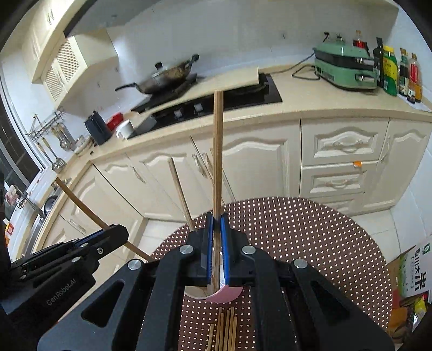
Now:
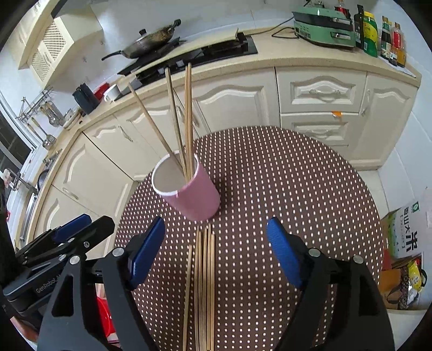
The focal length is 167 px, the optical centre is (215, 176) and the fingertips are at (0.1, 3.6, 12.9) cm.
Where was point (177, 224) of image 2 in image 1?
[199, 304]
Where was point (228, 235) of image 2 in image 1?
[250, 318]
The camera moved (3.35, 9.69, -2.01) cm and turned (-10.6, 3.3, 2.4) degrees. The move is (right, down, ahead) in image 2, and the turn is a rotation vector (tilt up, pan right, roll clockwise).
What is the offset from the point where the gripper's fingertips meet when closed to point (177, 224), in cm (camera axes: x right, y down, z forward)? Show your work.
Match in image 1: (199, 304)
Lens distortion: too large to triangulate
Estimated depth: about 30.1 cm
Right of the camera: about -7.2 cm
Down from the camera: about 9.2 cm
Offset = (right, down, depth) - fingertips = (-7.2, 9.2, 30.1) - (0.1, 3.6, 12.9) = (-7.3, 5.6, 17.2) cm
Between the fingers? no
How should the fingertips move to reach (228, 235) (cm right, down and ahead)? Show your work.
Match in image 1: (250, 318)
Lens distortion: too large to triangulate
Estimated depth: about 26.2 cm
Right of the camera: about 2.0 cm
Down from the camera: about 9.7 cm
Offset = (right, down, depth) - fingertips = (2.0, 9.7, 26.2) - (0.1, 3.6, 12.9) = (1.9, 6.1, 13.3) cm
Between the fingers? no
